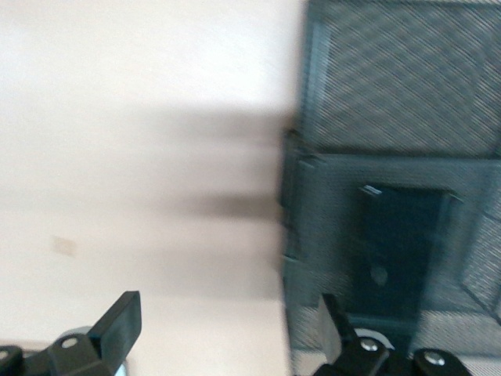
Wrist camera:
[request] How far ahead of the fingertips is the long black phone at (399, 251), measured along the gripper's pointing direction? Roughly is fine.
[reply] roughly 0.08 meters
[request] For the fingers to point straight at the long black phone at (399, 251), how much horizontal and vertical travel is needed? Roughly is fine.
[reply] 0.13 meters right, 0.00 meters up
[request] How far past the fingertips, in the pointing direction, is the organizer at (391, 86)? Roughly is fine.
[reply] roughly 0.18 meters
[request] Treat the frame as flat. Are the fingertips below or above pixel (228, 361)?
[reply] above
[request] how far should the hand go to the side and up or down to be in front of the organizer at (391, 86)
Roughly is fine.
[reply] 0.16 meters right, 0.15 meters up
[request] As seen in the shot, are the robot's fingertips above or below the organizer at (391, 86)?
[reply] below
